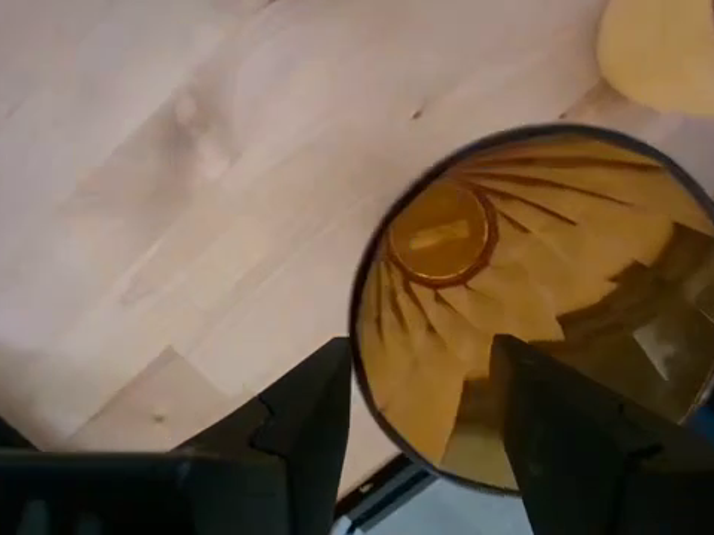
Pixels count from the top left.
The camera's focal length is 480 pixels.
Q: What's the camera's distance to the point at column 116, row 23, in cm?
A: approx. 24.4 centimetres
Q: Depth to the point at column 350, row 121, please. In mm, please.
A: approx. 253 millimetres
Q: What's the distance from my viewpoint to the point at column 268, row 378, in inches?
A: approx. 11.5 inches
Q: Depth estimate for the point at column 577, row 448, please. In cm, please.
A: approx. 6.4 centimetres
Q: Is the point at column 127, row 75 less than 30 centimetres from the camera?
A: yes
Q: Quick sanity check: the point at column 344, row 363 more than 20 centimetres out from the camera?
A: no
